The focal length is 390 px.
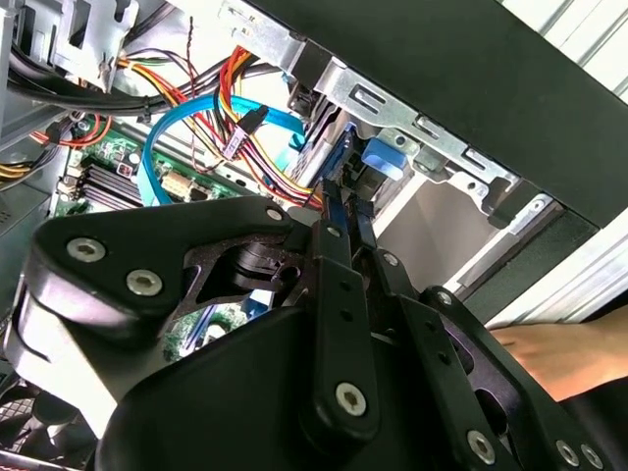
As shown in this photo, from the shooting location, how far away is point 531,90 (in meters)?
0.123

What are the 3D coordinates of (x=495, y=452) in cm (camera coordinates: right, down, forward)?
(3.1, 3.7, 6.5)

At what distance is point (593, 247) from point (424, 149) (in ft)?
1.018

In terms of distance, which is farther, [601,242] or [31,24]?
[601,242]

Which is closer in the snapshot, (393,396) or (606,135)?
(393,396)

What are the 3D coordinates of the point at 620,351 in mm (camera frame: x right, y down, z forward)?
(324, 124, 404)

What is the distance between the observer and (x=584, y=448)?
0.080 m

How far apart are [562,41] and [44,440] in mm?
513

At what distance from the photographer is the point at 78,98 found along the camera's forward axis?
21.5 cm

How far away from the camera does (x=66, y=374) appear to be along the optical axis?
2.74 inches

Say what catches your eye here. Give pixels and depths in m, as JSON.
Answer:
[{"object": "disk", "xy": [339, 162], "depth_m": 0.162}]

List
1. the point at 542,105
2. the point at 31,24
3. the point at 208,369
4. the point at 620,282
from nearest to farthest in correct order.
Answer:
the point at 208,369 → the point at 542,105 → the point at 31,24 → the point at 620,282

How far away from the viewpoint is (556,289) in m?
0.397

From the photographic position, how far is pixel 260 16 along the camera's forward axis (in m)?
0.116

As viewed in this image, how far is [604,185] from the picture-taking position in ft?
0.456

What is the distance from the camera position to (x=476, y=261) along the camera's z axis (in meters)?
0.169

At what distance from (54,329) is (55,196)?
33.7 cm

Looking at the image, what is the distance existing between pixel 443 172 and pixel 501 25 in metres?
0.057
